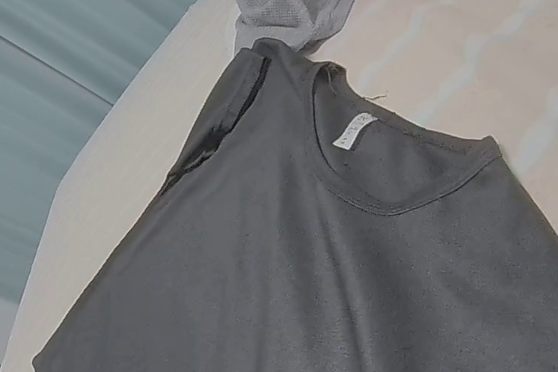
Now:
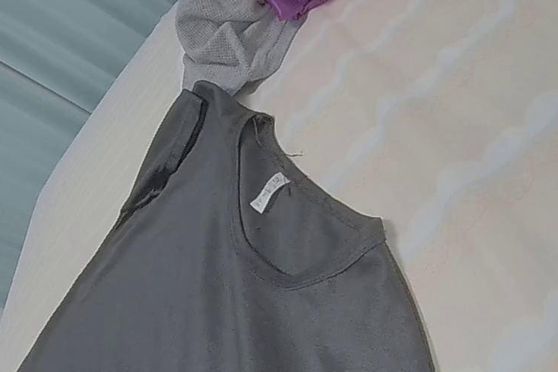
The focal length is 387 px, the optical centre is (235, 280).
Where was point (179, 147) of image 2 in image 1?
[237, 103]
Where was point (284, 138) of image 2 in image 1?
[360, 85]
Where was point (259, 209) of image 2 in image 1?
[344, 147]
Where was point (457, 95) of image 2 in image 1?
[546, 34]
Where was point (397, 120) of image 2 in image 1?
[488, 57]
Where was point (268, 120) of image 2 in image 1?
[339, 70]
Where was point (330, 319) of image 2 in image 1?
[449, 236]
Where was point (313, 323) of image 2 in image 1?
[430, 243]
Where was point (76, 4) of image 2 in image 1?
out of view
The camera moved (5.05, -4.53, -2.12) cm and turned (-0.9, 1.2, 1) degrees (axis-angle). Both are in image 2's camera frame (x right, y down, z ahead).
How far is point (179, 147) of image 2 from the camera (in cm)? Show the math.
In image 1: (237, 103)
Lens distortion: too large to triangulate
Estimated depth ≈ 40.2 cm
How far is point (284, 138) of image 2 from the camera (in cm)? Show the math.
In image 1: (360, 85)
Lens distortion: too large to triangulate
Estimated depth ≈ 29.4 cm
